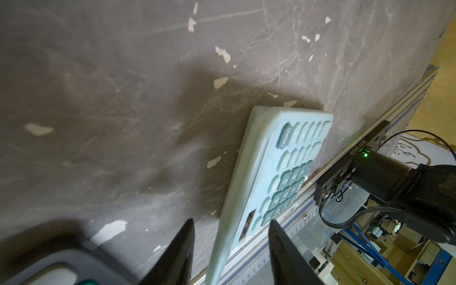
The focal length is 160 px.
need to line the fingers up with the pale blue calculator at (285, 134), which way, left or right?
right
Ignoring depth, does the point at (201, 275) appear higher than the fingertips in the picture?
no
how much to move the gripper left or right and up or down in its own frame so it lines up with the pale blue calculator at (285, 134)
right 3.7 centimeters, up 4.3 centimeters
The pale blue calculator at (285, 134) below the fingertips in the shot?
no
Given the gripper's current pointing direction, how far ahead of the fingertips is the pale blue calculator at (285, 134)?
about 3.3 centimeters
